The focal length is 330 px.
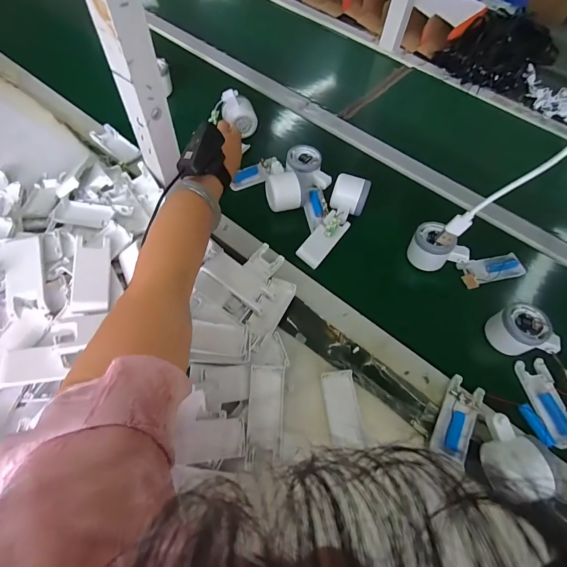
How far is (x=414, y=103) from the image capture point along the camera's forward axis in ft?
2.79

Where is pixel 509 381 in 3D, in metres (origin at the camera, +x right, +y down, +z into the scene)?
(0.302, 0.131, 0.445)

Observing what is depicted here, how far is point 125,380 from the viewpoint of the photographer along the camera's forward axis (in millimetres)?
213

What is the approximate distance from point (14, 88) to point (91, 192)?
374 millimetres

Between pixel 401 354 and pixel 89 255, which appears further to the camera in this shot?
pixel 401 354

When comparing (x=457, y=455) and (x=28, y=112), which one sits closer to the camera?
(x=457, y=455)

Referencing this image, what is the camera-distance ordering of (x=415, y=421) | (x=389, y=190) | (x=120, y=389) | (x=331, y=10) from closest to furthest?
(x=120, y=389), (x=415, y=421), (x=331, y=10), (x=389, y=190)

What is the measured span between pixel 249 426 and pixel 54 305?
26.3 cm

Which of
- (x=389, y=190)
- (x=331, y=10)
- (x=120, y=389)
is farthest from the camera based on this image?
(x=389, y=190)

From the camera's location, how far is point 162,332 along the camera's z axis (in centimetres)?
29.1

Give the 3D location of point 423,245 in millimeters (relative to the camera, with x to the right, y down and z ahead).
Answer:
(207, -56, 492)

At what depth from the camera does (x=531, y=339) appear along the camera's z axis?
16.52 inches

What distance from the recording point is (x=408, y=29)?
32.83 inches

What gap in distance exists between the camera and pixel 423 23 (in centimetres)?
82.3

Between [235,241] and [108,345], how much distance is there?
280mm

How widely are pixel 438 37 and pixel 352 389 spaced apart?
2.917ft

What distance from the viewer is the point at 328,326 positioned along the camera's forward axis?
0.46 metres

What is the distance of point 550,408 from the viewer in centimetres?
41.8

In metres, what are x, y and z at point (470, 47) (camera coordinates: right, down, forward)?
(0.453, -0.574, 0.811)

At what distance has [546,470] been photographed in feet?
1.08

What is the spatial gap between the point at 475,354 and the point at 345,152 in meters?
0.84

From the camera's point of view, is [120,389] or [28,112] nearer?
[120,389]

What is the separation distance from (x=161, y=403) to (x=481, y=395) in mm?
381
